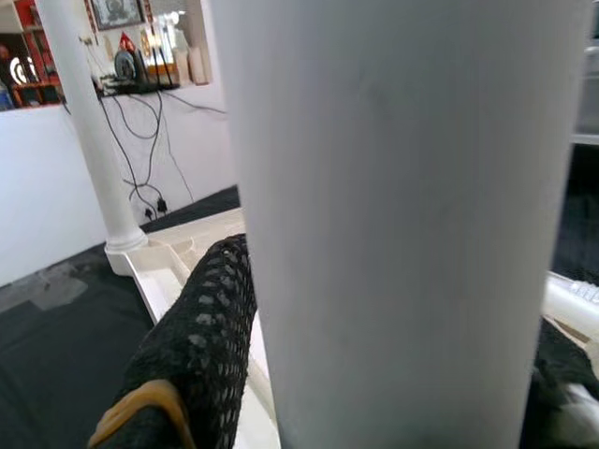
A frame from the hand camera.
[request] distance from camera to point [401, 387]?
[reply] 5.3 centimeters.
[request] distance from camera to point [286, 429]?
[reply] 6.2 centimeters.
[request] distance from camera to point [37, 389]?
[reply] 30.6 centimeters.
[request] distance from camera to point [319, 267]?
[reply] 5.1 centimeters.
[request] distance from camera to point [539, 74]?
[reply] 4.1 centimeters.
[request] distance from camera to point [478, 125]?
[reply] 4.2 centimeters.
